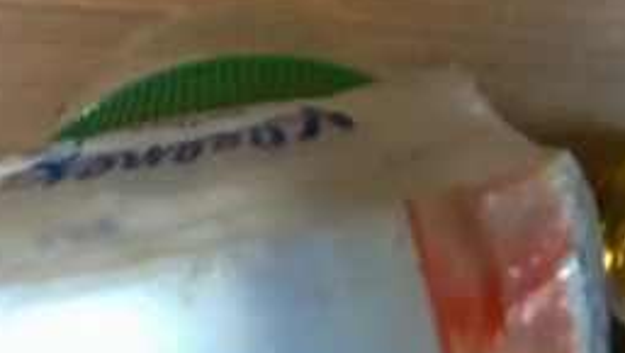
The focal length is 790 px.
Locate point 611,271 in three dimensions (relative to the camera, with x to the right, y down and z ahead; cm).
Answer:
(12.0, 3.7, 32.7)

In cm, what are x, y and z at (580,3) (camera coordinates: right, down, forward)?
(10.5, -6.8, 30.6)

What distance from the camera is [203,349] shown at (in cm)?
6.2

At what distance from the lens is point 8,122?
0.904ft

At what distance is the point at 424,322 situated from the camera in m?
0.06

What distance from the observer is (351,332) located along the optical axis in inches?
2.51

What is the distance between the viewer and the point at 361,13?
29.0 cm

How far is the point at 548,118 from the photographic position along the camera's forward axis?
317 millimetres

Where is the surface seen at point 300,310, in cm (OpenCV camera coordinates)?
(-0.1, 1.0, 6.3)

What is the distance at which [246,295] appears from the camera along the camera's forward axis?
6.3 cm

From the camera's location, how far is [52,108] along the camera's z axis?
0.28 metres

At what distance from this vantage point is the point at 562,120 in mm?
319
